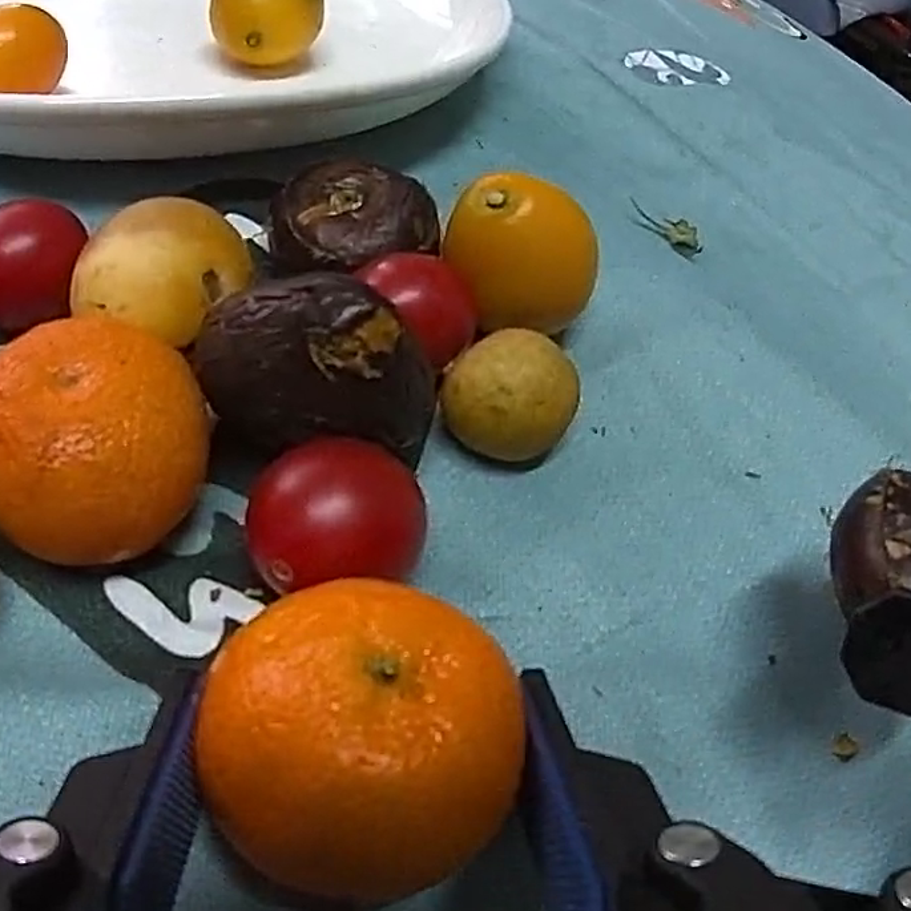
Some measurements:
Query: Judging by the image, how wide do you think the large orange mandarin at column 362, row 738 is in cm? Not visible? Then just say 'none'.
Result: 4 centimetres
